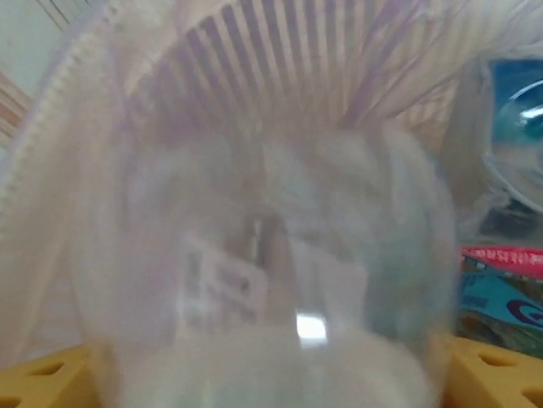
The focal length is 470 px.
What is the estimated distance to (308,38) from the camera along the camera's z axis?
13.9 cm

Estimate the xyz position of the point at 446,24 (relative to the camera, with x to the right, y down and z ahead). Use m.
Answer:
(0.052, -0.053, 0.138)

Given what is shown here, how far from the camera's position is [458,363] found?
8.1 cm

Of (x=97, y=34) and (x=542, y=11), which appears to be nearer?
(x=97, y=34)

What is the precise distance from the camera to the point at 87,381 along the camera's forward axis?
0.272 ft

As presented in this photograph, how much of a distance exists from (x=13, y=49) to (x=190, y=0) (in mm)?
187

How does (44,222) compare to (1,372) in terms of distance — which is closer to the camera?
(1,372)

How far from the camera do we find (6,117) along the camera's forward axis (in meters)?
0.25

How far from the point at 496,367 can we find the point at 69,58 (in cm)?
10.4

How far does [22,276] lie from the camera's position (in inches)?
3.98

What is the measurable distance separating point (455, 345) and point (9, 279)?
3.52 inches

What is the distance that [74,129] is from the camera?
105mm

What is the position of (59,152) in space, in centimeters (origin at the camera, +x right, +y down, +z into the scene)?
(-4.7, -1.1, 10.3)

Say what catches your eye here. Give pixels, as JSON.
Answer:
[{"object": "clear plastic bottle", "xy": [268, 289]}]

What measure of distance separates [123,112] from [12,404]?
0.07 meters

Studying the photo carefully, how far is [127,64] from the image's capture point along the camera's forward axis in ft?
0.37

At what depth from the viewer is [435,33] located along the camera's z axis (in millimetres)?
141
